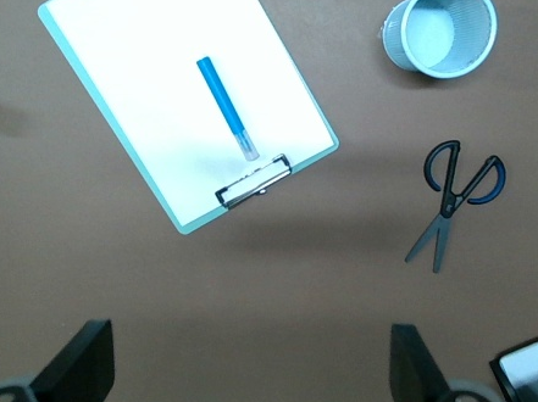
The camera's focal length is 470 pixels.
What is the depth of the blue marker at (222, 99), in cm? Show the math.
Actual size ≈ 12.8 cm
Opposite edges: (202, 58), (253, 159)
Size in pixels = sqrt((253 - 202)^2 + (159 - 58)^2) = 113 px
Distance from the camera = focal length * actual size / size in pixels = 470 * 12.8 / 113 = 53.2 cm
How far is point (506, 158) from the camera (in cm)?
55.7
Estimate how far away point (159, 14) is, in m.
0.527
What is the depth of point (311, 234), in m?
0.576
